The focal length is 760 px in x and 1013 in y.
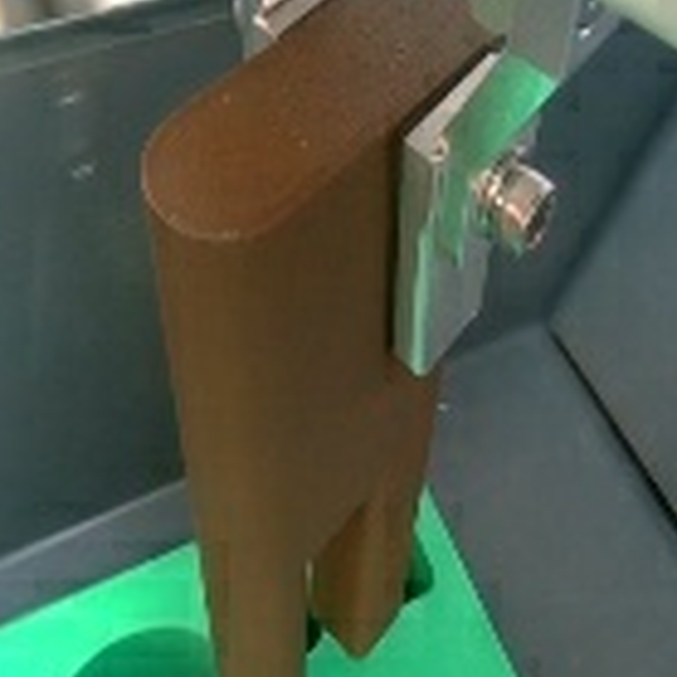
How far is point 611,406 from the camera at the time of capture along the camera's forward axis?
36.8 cm

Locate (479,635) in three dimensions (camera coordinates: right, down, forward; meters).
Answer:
(0.048, 0.076, 0.254)

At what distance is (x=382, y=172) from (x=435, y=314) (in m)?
0.03

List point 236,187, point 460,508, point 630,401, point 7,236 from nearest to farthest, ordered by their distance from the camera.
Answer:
point 236,187
point 7,236
point 460,508
point 630,401

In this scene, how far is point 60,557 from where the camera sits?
1.031ft

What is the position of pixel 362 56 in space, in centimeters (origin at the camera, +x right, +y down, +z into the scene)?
(0.4, -3.3, 12.3)

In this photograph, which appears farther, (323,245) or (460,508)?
(460,508)

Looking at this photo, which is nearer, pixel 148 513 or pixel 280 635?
pixel 280 635

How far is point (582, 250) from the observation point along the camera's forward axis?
395 millimetres

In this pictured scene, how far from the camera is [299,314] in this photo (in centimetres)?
11.7

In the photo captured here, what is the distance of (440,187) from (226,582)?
0.07 metres

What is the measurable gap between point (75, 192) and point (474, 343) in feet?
0.67

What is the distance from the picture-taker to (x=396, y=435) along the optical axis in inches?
6.46

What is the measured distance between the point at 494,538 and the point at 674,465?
87 millimetres

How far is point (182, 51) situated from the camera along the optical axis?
27.2 cm

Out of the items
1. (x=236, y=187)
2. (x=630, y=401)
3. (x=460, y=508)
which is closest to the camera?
(x=236, y=187)

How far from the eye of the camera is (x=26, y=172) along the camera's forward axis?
10.38 inches

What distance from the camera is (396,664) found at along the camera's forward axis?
0.806ft

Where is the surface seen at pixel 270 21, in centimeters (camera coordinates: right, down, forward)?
(-1.1, -3.9, 12.8)

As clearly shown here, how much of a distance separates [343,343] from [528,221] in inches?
1.34

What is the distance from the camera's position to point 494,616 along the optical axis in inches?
12.30

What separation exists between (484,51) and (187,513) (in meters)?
0.24
